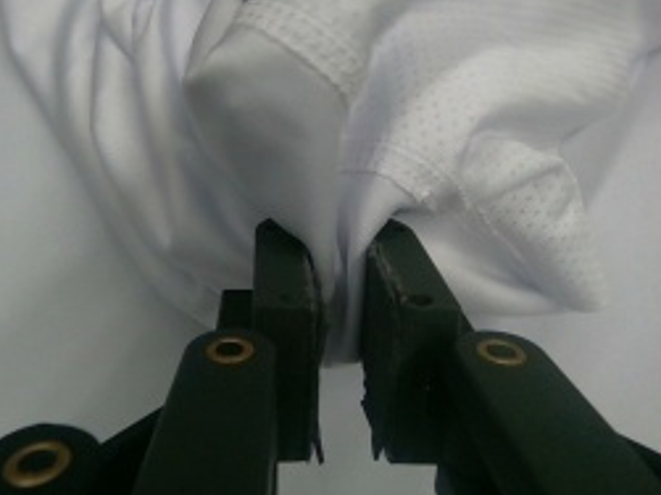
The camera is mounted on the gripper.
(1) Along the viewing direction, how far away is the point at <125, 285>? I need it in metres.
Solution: 0.153 metres.
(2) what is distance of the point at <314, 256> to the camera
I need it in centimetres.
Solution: 9.6 centimetres.
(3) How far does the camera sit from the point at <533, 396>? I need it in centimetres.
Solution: 6.7 centimetres.
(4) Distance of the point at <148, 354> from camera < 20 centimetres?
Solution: Yes.
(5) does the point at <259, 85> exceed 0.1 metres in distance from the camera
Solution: No.
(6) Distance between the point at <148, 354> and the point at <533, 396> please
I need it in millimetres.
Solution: 106 millimetres.
